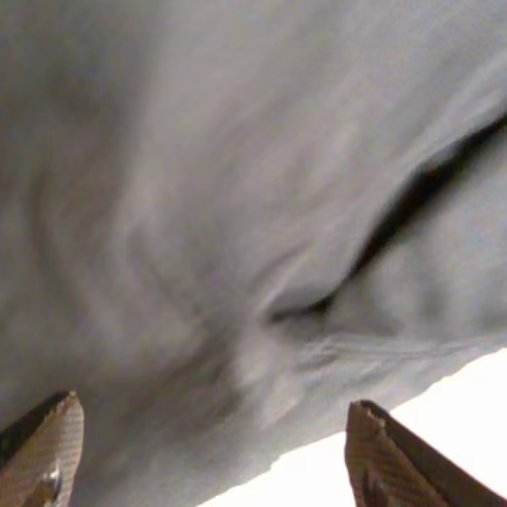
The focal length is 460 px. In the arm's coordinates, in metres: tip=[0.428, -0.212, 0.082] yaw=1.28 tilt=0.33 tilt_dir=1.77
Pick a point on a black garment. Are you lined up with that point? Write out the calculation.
Black garment: at (97, 188)
Spot straight below the gripper: (149, 277)
Error right in the picture ≈ -0.017 m
Error up in the picture ≈ 0.036 m
Picture right, in the arm's axes = (cos(yaw), sin(yaw)) = (cos(1.28), sin(1.28)) = (0.287, 0.958)
Picture up, in the arm's axes = (-sin(yaw), cos(yaw)) = (-0.958, 0.287)
Move = error right × picture right + error up × picture up = -0.017 × (0.287, 0.958) + 0.036 × (-0.958, 0.287) = (-0.039, -0.006) m
New position = tip + move = (0.428, -0.212) + (-0.039, -0.006) = (0.389, -0.218) m
Length of the move = √((-0.039)² + (-0.006)²) = 0.039 m
Lined up (within 0.02 m)? 0.039 ≥ 0.02, so no
